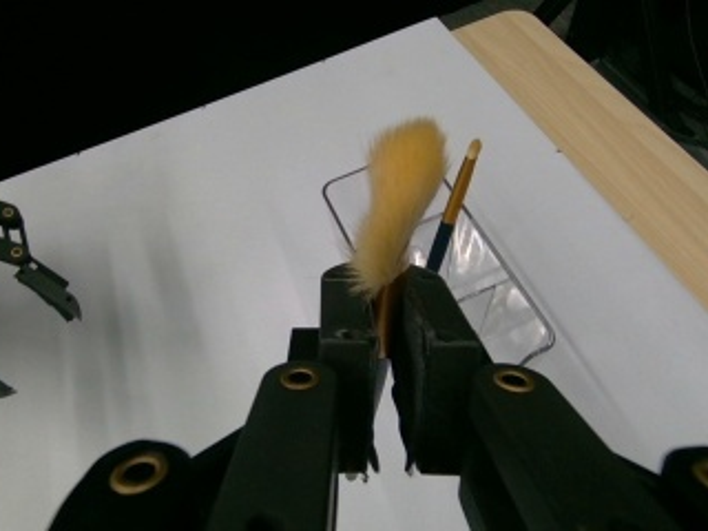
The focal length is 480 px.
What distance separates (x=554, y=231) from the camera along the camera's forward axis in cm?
35.5

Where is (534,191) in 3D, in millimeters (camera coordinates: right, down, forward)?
(137, -57, 373)

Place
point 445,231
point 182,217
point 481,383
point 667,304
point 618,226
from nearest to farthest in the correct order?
point 481,383
point 445,231
point 667,304
point 618,226
point 182,217

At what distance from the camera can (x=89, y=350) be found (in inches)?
13.32

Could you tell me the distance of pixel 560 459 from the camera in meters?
0.055

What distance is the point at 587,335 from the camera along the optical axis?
31.4 centimetres

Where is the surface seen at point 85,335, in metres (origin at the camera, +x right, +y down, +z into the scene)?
(-0.199, 0.052, 0.344)

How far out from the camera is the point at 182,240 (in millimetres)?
379

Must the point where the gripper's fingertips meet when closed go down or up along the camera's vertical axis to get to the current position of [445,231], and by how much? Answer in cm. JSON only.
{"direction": "up", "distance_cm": 2.4}

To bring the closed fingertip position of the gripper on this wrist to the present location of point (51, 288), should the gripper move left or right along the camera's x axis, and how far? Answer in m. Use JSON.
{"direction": "left", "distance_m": 0.168}

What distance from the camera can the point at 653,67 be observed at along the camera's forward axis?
49.45 inches

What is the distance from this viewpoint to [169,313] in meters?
0.348

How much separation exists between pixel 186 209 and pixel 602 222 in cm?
32.1

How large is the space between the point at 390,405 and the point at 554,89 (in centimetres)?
33.8

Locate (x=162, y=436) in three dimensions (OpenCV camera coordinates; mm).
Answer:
(-124, 111, 303)

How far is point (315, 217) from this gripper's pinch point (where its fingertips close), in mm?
272

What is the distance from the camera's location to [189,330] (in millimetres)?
340

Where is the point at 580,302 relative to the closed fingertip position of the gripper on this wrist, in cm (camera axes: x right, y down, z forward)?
(14.7, 1.8, 21.3)

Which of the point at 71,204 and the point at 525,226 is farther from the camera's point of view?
the point at 71,204

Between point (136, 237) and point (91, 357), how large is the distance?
0.101 m

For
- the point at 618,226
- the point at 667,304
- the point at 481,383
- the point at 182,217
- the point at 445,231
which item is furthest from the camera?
the point at 182,217

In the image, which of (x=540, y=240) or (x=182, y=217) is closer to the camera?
(x=540, y=240)

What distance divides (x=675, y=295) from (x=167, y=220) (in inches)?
14.75

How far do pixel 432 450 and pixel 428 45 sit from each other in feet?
1.517

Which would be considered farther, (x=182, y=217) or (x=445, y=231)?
(x=182, y=217)

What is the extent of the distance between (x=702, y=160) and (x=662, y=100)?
0.608 feet

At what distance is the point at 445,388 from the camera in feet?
0.246
